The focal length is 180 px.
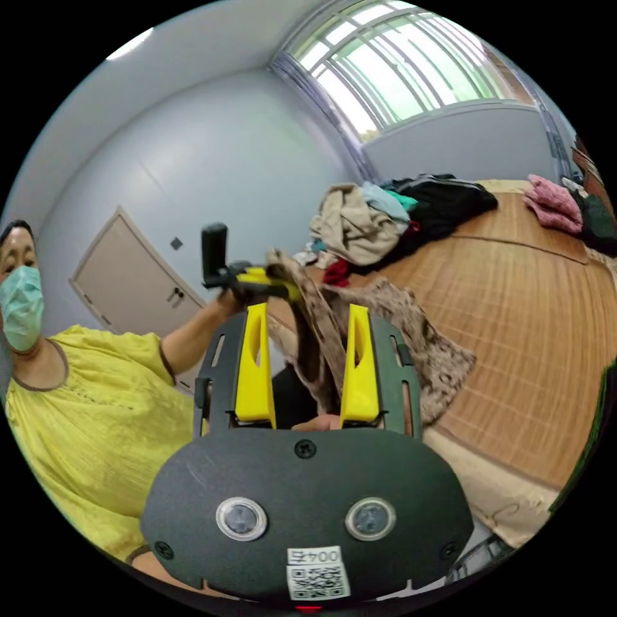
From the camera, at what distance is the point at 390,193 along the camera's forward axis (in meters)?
0.706

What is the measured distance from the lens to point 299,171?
173.6 cm

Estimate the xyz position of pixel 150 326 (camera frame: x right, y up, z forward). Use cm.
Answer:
(-179.1, -14.5, 159.6)

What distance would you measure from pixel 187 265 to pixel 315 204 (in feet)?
5.341

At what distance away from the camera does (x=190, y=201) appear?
53.97 inches

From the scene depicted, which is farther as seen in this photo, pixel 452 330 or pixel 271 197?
pixel 271 197

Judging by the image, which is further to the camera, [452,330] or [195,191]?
[195,191]

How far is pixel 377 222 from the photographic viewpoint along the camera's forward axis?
26.31 inches

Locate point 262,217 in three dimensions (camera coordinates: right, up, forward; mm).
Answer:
(-469, 1039, 1745)

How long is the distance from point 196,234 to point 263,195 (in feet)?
2.692

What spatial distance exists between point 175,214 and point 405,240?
6.486ft

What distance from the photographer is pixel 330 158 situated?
183.7cm

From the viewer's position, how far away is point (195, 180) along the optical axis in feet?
4.300

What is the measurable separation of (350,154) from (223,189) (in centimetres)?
170.4

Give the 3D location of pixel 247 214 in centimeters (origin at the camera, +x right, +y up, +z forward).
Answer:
(-61.4, 104.9, 166.8)

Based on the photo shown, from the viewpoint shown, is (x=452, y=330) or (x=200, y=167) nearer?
(x=452, y=330)

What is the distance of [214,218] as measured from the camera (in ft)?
5.048

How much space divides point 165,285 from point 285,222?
58.80 inches

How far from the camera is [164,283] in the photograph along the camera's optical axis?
5.097 ft

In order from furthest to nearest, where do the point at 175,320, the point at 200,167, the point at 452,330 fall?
1. the point at 175,320
2. the point at 200,167
3. the point at 452,330

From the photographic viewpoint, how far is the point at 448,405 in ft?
0.874

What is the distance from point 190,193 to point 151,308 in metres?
1.291

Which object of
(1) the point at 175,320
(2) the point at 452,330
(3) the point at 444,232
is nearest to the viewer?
(2) the point at 452,330
